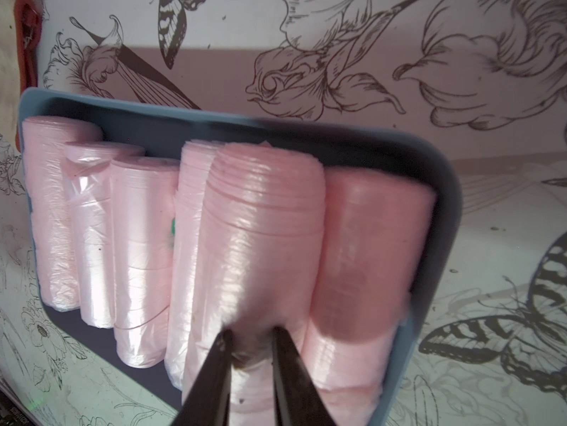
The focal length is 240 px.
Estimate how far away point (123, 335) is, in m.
0.16
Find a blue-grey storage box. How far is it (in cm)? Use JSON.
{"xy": [157, 127], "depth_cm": 17.4}
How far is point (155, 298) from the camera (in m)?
0.15
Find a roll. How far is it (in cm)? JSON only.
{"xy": [46, 132], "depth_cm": 15.9}
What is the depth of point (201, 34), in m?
0.15
